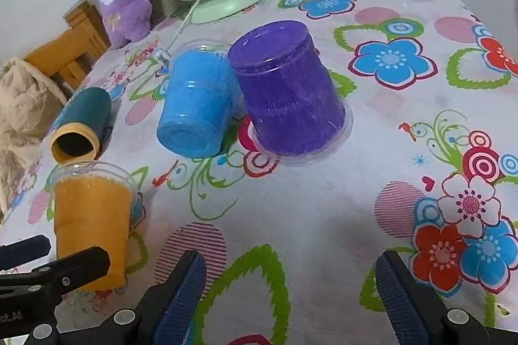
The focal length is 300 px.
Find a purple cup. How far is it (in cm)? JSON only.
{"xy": [296, 111], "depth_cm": 18.3}
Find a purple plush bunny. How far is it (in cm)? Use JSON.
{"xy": [124, 9], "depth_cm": 49.3}
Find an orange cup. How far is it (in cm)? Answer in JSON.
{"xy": [94, 193], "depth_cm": 18.2}
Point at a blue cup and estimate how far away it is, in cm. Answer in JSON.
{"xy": [200, 95], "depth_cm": 21.6}
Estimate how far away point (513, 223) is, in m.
0.14
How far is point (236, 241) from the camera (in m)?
0.19
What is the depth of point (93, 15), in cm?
55.9
